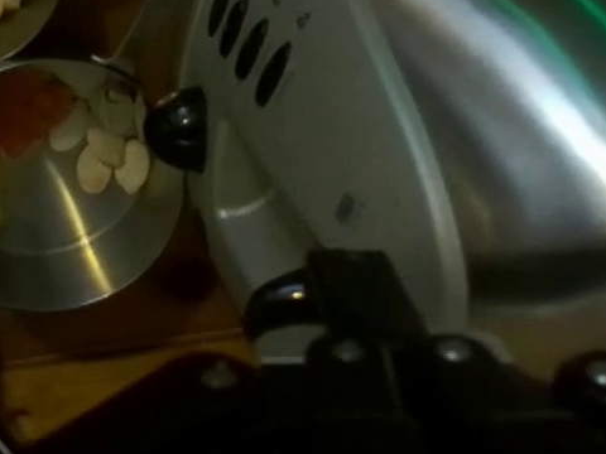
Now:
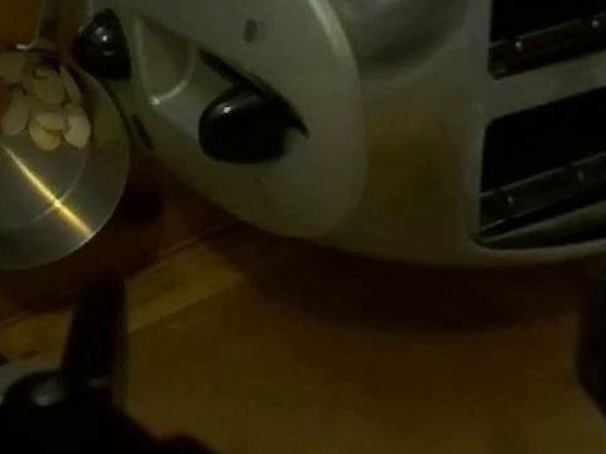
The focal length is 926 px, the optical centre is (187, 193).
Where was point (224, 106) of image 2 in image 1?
[292, 289]
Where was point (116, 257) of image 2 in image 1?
[155, 330]
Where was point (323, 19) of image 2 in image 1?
[443, 235]
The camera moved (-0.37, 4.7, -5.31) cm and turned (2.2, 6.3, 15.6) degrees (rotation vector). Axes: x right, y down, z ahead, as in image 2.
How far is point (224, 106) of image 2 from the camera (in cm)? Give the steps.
Match in image 1: (292, 289)
Lens distortion: small
With the camera's turn undone = (292, 289) rotated by (-2.2, -6.3, -15.6) degrees = (218, 306)
Parallax in y = 306 - 106 = 200 px
Pixels from centre = 306 - 193 = 113 px
Depth = (focal length * move down - pixels from centre * move ahead) / parallax = (926 * 4.7 - 113 * (-5.31)) / 200 = (4352.2 - (-600.03)) / 200 = 4952.23 / 200 = 24.8 cm
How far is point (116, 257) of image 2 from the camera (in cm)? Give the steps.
Match in image 1: (155, 330)
Lens distortion: small
With the camera's turn undone = (155, 330) rotated by (-2.2, -6.3, -15.6) degrees = (97, 385)
Parallax in y = 385 - 257 = 128 px
Pixels from centre = 385 - 193 = 192 px
Depth = (focal length * move down - pixels from centre * move ahead) / parallax = (926 * 4.7 - 192 * (-5.31)) / 128 = (4352.2 - (-1019.52)) / 128 = 5371.72 / 128 = 42.0 cm
